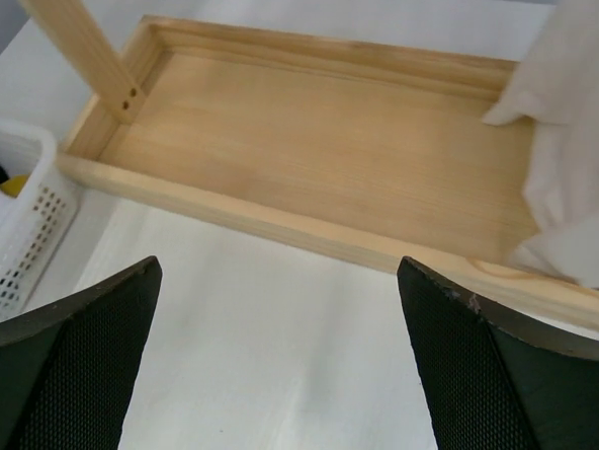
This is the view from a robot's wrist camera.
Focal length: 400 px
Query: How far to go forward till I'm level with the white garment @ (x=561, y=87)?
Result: 21.5 cm
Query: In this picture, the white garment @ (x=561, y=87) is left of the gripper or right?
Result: Right
